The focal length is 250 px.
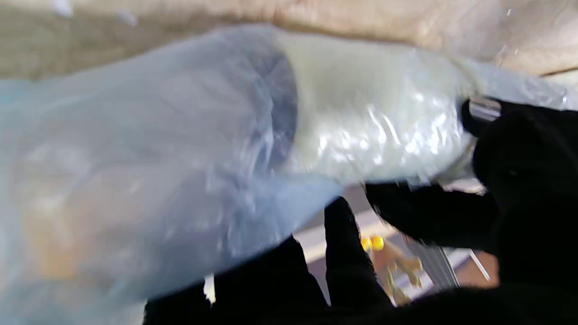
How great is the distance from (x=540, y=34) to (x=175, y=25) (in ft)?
0.98

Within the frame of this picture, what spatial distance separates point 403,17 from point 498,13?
8.5cm

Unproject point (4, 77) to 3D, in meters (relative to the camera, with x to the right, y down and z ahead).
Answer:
(-0.113, -0.033, 0.095)

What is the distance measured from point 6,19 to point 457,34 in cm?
23.8

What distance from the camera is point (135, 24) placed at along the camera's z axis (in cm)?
9.6

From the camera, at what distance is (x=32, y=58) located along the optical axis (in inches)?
3.65

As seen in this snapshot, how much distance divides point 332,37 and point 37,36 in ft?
0.42

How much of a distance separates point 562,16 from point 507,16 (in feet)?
0.24

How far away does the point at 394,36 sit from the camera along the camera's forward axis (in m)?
0.15

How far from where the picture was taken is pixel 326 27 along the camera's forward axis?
0.13m

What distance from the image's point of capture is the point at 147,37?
10.2 centimetres

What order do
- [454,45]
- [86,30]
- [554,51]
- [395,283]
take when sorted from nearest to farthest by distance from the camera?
[86,30] < [454,45] < [554,51] < [395,283]

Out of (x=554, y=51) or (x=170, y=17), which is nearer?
(x=170, y=17)

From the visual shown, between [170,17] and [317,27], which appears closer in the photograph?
[170,17]

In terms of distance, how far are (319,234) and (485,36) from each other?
0.43 m

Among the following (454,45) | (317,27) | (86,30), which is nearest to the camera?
(86,30)

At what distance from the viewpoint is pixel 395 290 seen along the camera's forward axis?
1.771ft

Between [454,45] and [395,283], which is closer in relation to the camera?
[454,45]

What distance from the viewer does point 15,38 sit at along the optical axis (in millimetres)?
85

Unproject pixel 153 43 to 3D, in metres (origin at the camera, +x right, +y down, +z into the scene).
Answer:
(-0.058, -0.051, 0.105)

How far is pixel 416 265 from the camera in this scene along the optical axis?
24.57 inches

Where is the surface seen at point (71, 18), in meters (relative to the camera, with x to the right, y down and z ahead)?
(-0.077, -0.051, 0.086)

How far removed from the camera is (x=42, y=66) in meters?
0.10
